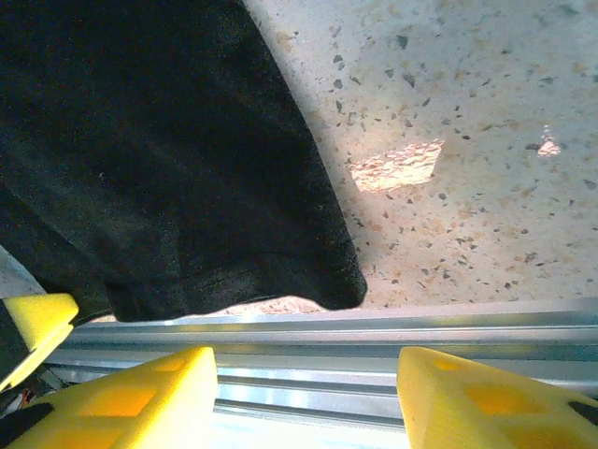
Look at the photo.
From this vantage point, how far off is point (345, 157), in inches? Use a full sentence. Measured from the camera, point (345, 157) is 4.7 in away.
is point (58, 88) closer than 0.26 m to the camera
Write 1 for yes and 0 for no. 1
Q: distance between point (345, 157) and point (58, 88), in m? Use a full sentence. The Euclidean distance from point (345, 157) to point (58, 88) measures 0.116 m.
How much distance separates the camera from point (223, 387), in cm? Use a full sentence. The distance between the lens and point (223, 387) is 25.3 cm.
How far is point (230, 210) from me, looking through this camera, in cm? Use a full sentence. Seen from the camera, point (230, 210) lies at a depth of 14.7 cm.
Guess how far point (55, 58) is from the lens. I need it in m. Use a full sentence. Relative to the camera, point (55, 58) sits at a depth of 0.134 m.
